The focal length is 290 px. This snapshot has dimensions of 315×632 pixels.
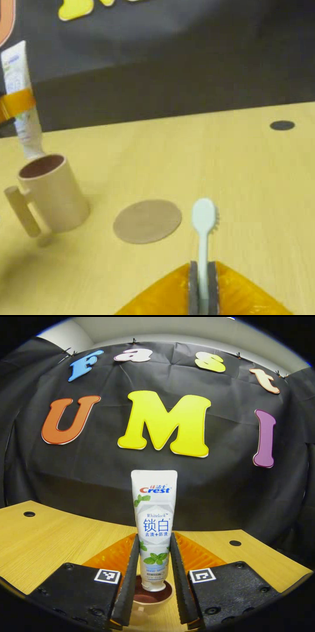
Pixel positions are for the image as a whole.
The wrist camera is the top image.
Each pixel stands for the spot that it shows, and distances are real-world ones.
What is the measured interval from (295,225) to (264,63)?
49.0 centimetres

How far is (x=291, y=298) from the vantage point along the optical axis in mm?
216

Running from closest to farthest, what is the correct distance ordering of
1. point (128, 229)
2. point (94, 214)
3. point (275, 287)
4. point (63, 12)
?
point (275, 287), point (128, 229), point (94, 214), point (63, 12)

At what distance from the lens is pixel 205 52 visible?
2.120 feet

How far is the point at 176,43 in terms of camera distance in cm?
65.0

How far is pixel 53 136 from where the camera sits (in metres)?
0.845

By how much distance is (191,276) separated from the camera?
130mm

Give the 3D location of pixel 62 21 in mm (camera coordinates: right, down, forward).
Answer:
(-300, -441, 705)

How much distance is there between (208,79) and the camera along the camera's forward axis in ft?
2.247

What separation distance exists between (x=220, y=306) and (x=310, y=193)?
0.312 metres

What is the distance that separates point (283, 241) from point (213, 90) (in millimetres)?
519

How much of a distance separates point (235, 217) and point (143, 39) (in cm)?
55.2

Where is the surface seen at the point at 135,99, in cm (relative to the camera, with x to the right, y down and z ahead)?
(-6.5, -18.0, 75.7)

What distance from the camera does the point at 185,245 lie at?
0.325 metres

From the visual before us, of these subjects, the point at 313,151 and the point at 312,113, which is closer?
the point at 313,151

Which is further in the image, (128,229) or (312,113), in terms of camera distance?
(312,113)

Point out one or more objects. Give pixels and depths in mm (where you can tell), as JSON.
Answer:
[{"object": "pale slim toothbrush", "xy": [203, 235]}, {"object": "handle", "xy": [24, 214], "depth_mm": 349}, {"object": "flat round brown coaster", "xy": [148, 221], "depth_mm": 381}]

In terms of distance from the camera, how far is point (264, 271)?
0.257m
